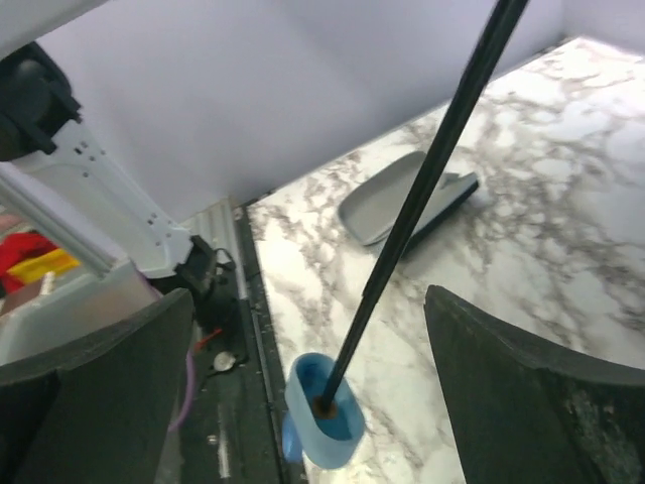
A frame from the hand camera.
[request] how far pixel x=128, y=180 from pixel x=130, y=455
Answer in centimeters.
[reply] about 39.6 cm
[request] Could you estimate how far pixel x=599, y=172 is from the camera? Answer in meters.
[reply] about 0.524 m
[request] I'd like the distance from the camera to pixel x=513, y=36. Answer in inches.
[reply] about 30.0 in
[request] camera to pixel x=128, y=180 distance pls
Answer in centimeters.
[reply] about 43.5 cm
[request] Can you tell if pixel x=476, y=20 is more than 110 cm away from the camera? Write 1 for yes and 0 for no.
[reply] 0
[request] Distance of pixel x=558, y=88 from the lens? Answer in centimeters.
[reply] about 66.2 cm
